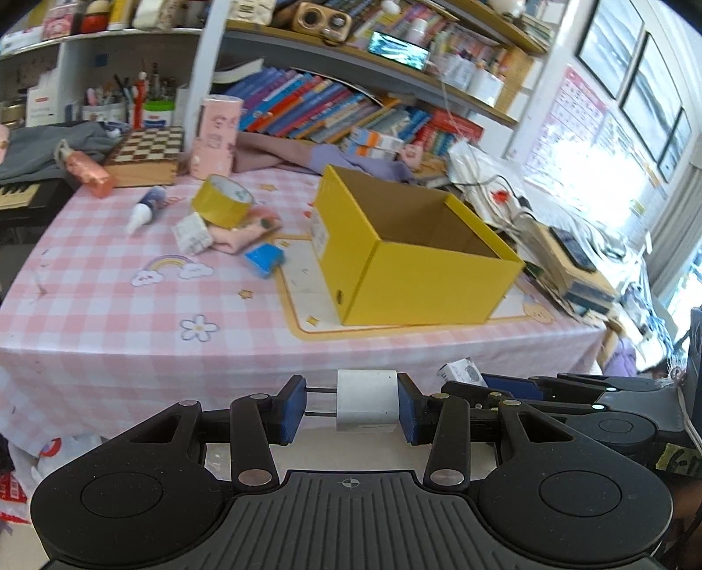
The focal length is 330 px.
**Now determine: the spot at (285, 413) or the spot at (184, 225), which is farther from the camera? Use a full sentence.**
Of the two, the spot at (285, 413) and the spot at (184, 225), the farther is the spot at (184, 225).

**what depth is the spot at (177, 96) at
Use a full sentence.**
The z-distance from the camera to the spot at (177, 96) is 59.4cm.

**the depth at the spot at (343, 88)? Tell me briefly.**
The depth of the spot at (343, 88) is 73.3cm.

